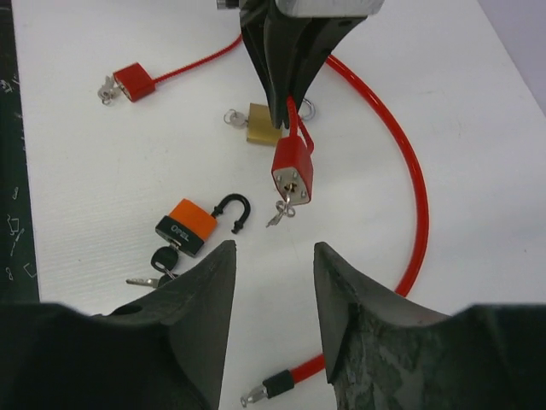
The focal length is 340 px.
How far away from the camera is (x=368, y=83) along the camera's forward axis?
457mm

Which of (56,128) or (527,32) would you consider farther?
(527,32)

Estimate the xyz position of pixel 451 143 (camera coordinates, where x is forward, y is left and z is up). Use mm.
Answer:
(453, -240, 89)

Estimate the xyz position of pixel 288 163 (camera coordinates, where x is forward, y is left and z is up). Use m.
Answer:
(0.196, -0.007, 0.026)

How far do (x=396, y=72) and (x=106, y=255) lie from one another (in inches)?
17.37

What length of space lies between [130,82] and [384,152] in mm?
308

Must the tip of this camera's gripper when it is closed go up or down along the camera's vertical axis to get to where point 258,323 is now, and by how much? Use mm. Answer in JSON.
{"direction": "down", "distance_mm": 92}

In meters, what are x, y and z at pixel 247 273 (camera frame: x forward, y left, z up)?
(0.335, 0.028, -0.065)

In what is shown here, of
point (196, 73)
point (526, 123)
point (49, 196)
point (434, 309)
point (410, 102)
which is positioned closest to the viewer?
point (49, 196)

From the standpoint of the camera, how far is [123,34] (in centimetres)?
39.7

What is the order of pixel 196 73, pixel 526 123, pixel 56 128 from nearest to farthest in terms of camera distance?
1. pixel 56 128
2. pixel 196 73
3. pixel 526 123

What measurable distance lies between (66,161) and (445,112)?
0.481 m

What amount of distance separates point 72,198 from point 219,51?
24.3 cm

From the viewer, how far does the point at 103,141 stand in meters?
0.348

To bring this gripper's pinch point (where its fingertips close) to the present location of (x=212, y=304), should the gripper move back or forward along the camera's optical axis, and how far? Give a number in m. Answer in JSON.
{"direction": "back", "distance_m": 0.054}

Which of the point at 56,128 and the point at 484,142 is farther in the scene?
the point at 484,142

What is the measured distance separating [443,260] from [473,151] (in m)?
0.173

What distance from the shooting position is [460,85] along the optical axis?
19.51 inches

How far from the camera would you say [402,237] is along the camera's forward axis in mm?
387

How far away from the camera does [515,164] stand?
0.467 metres

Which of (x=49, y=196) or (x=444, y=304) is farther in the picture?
(x=444, y=304)

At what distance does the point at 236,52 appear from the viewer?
1.392 ft

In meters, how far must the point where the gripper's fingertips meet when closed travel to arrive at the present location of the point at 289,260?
0.203

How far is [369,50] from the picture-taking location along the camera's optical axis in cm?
47.8

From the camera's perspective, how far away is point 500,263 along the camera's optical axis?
1.331 ft

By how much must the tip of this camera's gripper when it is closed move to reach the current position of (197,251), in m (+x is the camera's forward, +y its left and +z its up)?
(0.164, 0.073, -0.021)

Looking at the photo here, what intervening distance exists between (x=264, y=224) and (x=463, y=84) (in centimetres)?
38.5
